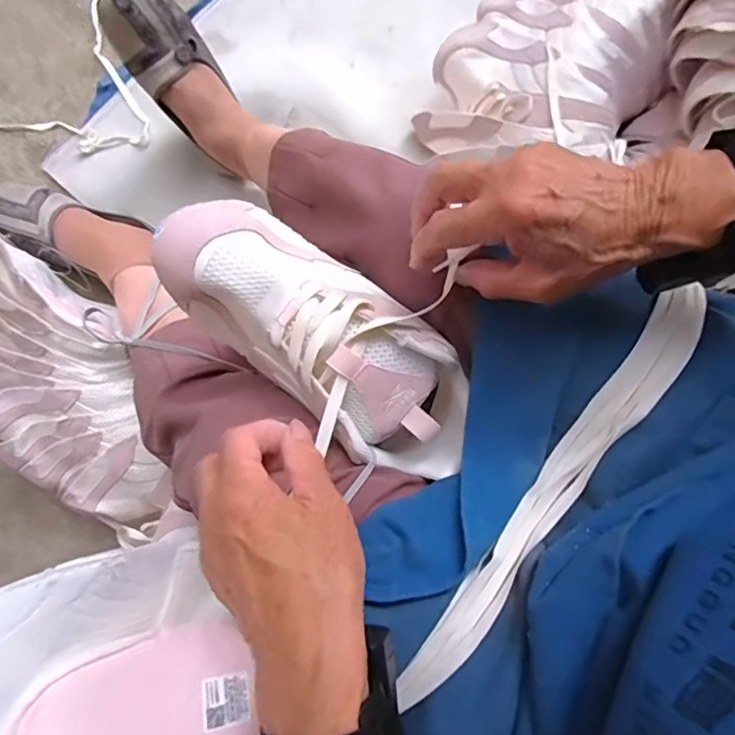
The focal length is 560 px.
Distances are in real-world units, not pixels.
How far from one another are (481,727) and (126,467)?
388 mm

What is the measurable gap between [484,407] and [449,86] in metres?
0.502

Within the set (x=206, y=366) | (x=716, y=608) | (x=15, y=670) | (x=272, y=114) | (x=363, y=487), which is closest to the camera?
(x=716, y=608)

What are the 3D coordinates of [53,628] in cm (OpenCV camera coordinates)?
(-16.1, 13.3, 28.6)

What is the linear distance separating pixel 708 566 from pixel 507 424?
0.486 feet

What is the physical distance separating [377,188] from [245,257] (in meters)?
0.131

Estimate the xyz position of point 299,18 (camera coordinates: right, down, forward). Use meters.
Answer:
(-0.094, -0.481, 0.771)

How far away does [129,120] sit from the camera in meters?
0.735

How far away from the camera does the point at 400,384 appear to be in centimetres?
36.0

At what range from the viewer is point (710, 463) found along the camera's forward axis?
32.6 cm

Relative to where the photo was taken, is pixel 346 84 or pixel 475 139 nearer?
pixel 475 139

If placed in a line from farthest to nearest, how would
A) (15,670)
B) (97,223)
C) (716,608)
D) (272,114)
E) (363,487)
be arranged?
(272,114)
(97,223)
(363,487)
(15,670)
(716,608)

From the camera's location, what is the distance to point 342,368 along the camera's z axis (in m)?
0.347

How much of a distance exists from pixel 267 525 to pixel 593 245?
206mm

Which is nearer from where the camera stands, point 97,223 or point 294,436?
point 294,436

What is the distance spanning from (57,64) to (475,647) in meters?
0.868

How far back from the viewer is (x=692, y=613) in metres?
0.248

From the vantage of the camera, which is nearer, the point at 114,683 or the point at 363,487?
the point at 114,683

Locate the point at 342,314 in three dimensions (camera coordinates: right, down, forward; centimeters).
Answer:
(-1.6, -3.3, 34.4)

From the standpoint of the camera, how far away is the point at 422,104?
742mm

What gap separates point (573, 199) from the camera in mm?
275

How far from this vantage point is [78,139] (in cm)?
73.4

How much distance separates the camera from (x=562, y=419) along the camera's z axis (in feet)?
1.221
